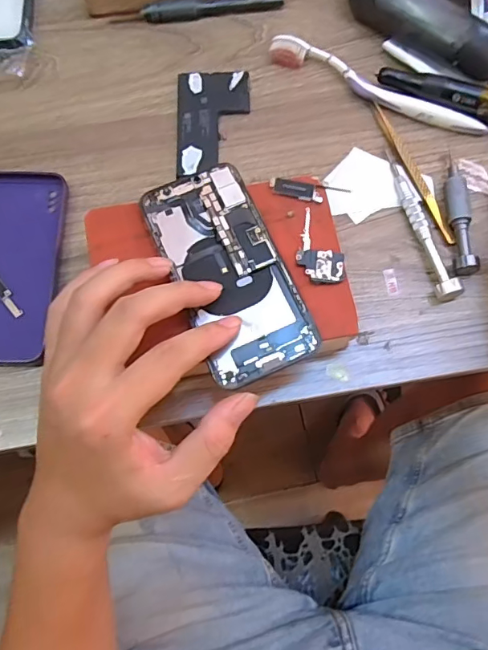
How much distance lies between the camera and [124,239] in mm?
323

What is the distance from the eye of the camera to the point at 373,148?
38.2cm

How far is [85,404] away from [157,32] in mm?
335

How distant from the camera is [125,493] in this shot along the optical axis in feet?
0.871

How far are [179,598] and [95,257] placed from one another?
0.305 m

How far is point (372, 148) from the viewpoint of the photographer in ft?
1.252

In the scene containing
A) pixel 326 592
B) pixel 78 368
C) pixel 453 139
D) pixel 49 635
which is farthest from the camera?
pixel 326 592

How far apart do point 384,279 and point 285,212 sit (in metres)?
0.090

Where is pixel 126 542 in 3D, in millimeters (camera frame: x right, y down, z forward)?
(-110, 202, 458)

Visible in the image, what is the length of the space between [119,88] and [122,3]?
0.238ft

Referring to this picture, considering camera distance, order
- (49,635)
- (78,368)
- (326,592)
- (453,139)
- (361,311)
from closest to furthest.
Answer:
(78,368) < (49,635) < (361,311) < (453,139) < (326,592)

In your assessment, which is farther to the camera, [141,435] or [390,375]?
[390,375]

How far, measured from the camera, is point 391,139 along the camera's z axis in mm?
379

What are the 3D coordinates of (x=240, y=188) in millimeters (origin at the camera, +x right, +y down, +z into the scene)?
(-2, -90, 324)

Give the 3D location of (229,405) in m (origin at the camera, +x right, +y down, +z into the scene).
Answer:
(-0.008, 0.044, 0.267)

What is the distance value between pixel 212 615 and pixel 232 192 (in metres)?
0.357

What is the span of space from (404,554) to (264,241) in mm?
351

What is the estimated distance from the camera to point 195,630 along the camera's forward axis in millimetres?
419

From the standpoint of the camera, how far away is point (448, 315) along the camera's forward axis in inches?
13.67

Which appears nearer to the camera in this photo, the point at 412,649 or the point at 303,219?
the point at 303,219

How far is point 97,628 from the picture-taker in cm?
31.2

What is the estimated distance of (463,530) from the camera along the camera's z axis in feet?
1.531

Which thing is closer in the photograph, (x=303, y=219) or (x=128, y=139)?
(x=303, y=219)
